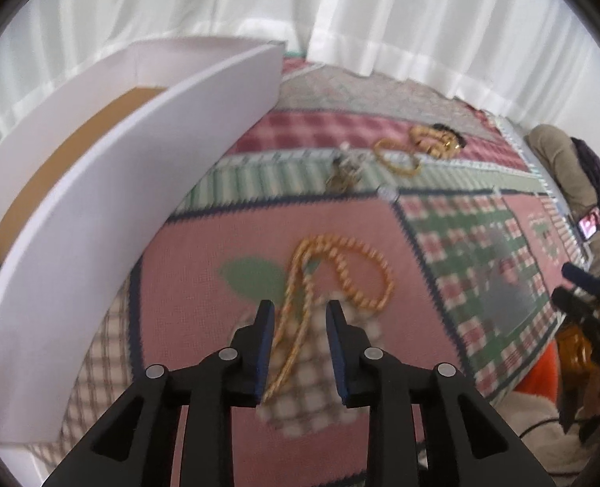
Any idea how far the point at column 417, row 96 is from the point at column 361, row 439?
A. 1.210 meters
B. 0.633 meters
B
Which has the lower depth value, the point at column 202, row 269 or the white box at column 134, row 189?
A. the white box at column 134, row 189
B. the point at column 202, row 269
A
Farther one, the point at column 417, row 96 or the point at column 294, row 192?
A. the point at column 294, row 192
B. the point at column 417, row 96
B
